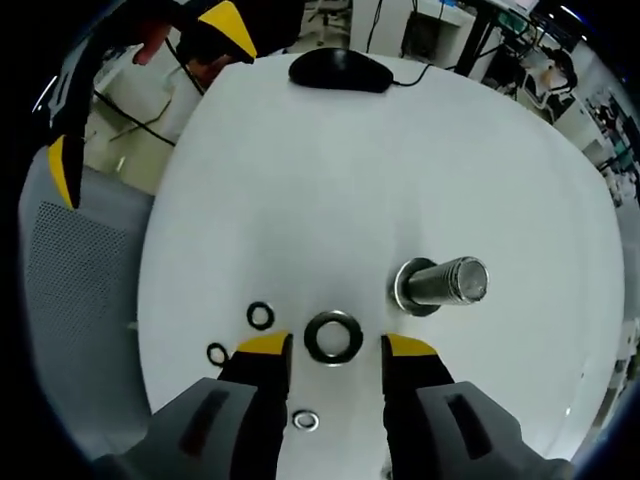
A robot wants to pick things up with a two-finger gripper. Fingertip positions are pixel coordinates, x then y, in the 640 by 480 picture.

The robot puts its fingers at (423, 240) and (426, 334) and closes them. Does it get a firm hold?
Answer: Yes

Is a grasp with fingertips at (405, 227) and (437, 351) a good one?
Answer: Yes

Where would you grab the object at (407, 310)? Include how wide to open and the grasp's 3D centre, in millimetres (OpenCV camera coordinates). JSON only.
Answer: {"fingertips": [[431, 337], [434, 236]], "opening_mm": 52, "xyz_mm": [54, 21, 95]}

